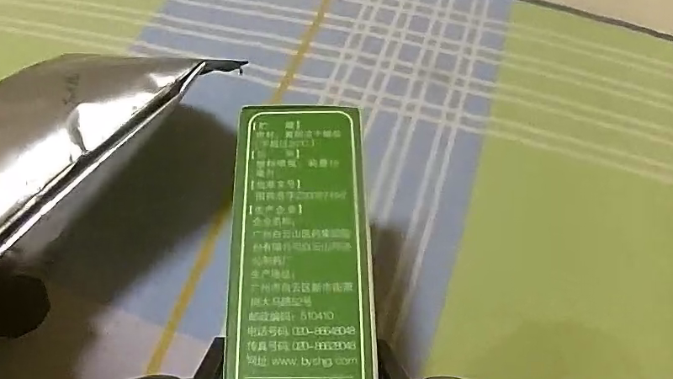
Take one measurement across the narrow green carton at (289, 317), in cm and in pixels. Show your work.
Physical size ≈ 2.7 cm
Opposite edges: (227, 317), (373, 317)
Apparent size = 373 - 227 = 146 px
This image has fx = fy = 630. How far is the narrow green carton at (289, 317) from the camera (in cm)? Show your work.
Depth = focal length · physical size / apparent size = 630 · 2.7 / 146 = 11.7 cm
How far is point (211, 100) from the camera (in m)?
0.231
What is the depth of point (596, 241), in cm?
18.9
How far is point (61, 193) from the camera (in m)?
0.158
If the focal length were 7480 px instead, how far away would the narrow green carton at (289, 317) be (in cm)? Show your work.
Depth = focal length · physical size / apparent size = 7480 · 2.7 / 146 = 138.3 cm
